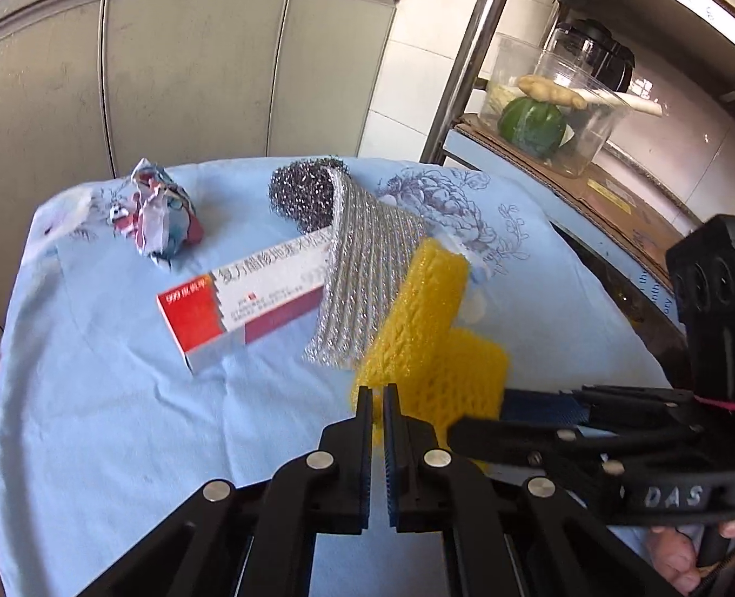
Looking at the crumpled wrapper at (156, 215) and the spot at (634, 408), what sits nearer the lens is the spot at (634, 408).
How much farther the metal shelf at (474, 45) is than the silver scouring cloth at (365, 281) from the camera: 16.0 cm.
The spot at (645, 403) sits 11.7 cm from the camera.
The depth of the steel wool ball at (300, 199) is 22.3 cm.
